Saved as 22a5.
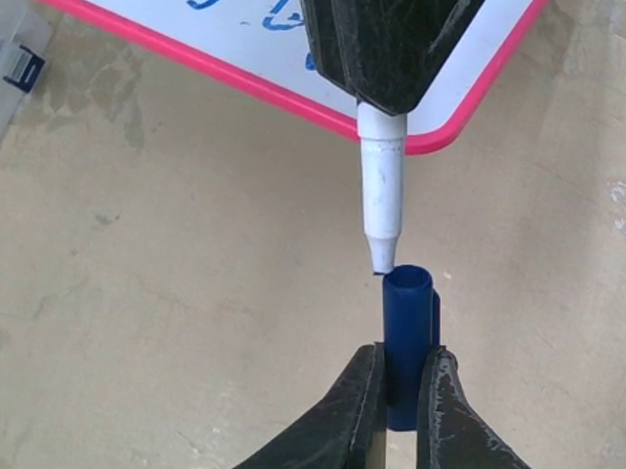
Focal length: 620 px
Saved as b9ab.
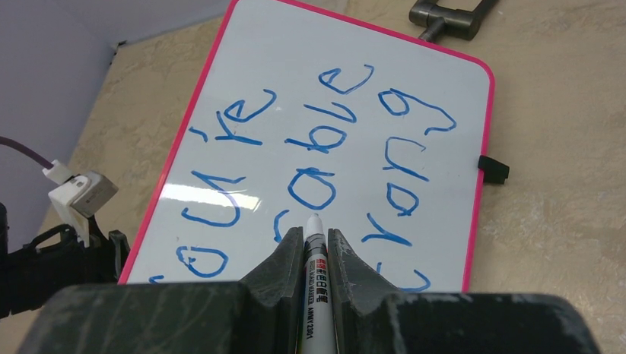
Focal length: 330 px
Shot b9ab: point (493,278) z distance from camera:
298mm
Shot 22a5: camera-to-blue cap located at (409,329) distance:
132mm
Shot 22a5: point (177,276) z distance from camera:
423mm
